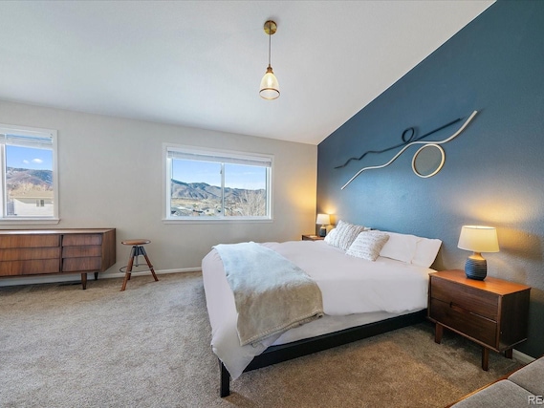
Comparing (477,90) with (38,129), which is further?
(38,129)

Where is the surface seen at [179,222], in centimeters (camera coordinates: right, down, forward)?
(-161, 32, 405)

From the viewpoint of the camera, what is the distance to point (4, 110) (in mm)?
3290

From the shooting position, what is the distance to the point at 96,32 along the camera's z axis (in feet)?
7.41

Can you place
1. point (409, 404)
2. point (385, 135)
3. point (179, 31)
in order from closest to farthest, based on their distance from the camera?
point (409, 404), point (179, 31), point (385, 135)

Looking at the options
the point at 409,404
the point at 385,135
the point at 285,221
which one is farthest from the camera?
the point at 285,221

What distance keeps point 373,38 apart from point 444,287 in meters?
2.58

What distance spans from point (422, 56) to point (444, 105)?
0.72m

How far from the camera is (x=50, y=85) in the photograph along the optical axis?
2.98m

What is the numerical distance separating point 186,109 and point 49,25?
1.53 metres

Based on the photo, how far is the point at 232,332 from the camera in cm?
143

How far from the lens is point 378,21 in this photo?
2.16m

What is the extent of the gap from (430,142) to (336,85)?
1.45m

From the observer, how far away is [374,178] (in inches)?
132

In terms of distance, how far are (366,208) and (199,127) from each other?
10.5 ft

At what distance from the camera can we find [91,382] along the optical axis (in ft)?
5.22

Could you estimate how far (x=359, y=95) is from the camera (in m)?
3.30

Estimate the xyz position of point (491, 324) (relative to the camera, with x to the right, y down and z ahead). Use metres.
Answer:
(1.62, 0.88, 1.56)

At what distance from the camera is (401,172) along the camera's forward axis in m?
2.89

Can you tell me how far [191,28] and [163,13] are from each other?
0.25m

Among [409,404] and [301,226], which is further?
[301,226]

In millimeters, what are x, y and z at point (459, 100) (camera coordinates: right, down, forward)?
(1964, -1078, 2233)

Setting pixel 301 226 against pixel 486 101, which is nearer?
pixel 486 101
